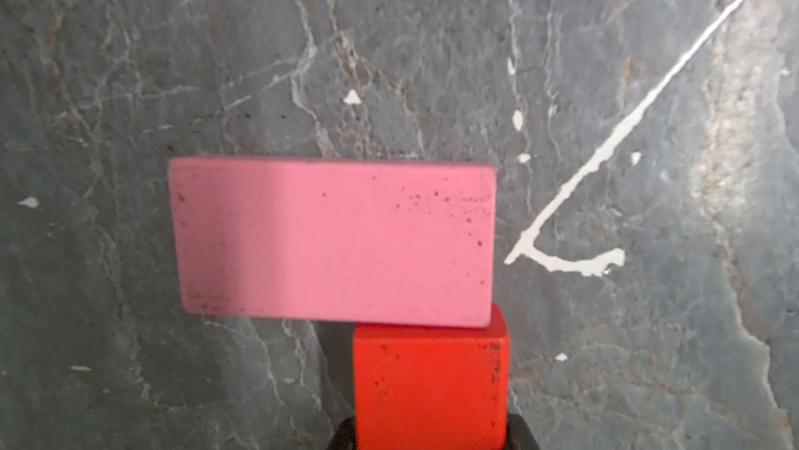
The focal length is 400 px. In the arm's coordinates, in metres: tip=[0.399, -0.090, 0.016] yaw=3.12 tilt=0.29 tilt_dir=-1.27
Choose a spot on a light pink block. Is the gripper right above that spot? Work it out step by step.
Light pink block: at (334, 239)
Spot straight below the gripper: (433, 448)
Error right in the picture ≈ -0.017 m
Error up in the picture ≈ 0.050 m
Picture right, in the arm's axes = (cos(yaw), sin(yaw)) = (cos(3.12), sin(3.12)) = (-1.000, 0.022)
Picture up, in the arm's axes = (-sin(yaw), cos(yaw)) = (-0.022, -1.000)
Move = error right · picture right + error up · picture up = -0.017 · (-1.000, 0.022) + 0.050 · (-0.022, -1.000) = (0.016, -0.050) m
New position = tip + move = (0.399, -0.090) + (0.016, -0.050) = (0.415, -0.140) m
Distance to move = √(0.016² + (-0.050)²) = 0.052 m
Lined up (within 0.02 m)? 0.052 ≥ 0.02, so no
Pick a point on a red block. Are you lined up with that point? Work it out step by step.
Red block: at (429, 375)
Spot straight below the gripper: (433, 448)
Error right in the picture ≈ 0.001 m
Error up in the picture ≈ 0.027 m
Picture right, in the arm's axes = (cos(yaw), sin(yaw)) = (cos(3.12), sin(3.12)) = (-1.000, 0.022)
Picture up, in the arm's axes = (-sin(yaw), cos(yaw)) = (-0.022, -1.000)
Move = error right · picture right + error up · picture up = 0.001 · (-1.000, 0.022) + 0.027 · (-0.022, -1.000) = (-0.002, -0.027) m
New position = tip + move = (0.399, -0.090) + (-0.002, -0.027) = (0.397, -0.117) m
Distance to move = √((-0.002)² + (-0.027)²) = 0.027 m
Lined up (within 0.02 m)? 0.027 ≥ 0.02, so no
